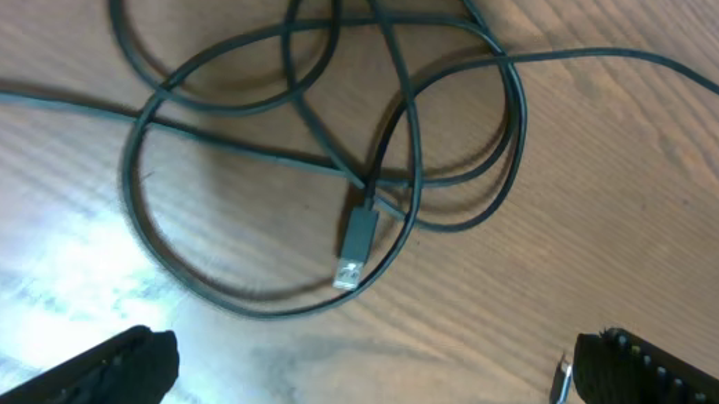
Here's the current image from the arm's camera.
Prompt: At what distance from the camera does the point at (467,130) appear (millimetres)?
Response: 245mm

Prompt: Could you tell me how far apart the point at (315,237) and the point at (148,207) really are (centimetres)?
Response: 7.8cm

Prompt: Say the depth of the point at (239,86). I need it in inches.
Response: 8.2in

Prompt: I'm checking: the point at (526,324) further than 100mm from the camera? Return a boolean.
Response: true

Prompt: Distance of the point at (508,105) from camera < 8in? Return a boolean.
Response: false

